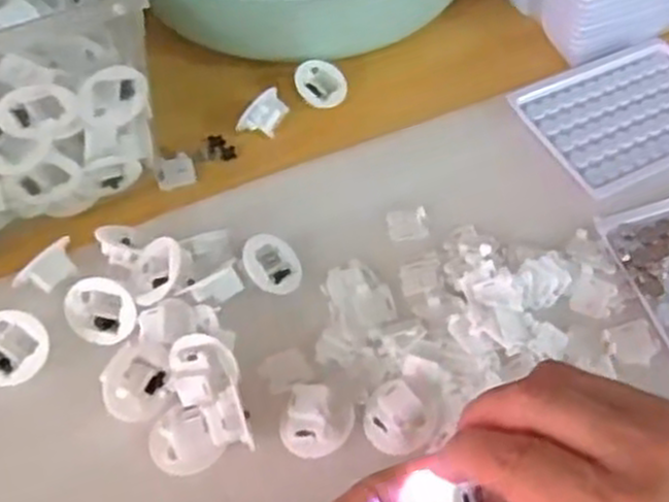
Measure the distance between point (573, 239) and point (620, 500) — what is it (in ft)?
0.71

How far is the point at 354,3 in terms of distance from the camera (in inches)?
19.44

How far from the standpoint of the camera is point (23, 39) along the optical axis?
1.330 feet

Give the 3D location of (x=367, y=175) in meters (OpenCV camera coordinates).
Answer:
(0.021, -0.044, 0.460)

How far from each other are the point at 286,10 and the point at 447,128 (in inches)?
4.70

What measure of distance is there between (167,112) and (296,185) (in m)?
0.11

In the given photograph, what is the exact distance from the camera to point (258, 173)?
19.23 inches

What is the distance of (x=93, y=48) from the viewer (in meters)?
0.43

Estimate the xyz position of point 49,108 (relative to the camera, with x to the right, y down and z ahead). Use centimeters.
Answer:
(-12.7, -6.7, 39.9)

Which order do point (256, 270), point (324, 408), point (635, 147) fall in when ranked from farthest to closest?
1. point (635, 147)
2. point (256, 270)
3. point (324, 408)

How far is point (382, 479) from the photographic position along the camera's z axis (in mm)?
301

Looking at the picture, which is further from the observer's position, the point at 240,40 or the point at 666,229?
the point at 240,40

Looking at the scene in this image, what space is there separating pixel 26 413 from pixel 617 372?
0.27m

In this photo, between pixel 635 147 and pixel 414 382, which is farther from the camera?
pixel 635 147

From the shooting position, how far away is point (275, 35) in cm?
49.5

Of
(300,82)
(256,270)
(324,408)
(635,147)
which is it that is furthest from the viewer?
(300,82)

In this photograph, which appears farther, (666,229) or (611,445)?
(666,229)

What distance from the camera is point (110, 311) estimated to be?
41.1cm

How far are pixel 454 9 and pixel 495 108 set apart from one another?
12.6 cm

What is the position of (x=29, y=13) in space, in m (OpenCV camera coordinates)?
(-0.140, -0.114, 0.408)

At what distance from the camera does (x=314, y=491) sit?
36.8cm

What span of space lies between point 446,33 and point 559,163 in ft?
0.51

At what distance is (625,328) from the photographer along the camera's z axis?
380 mm
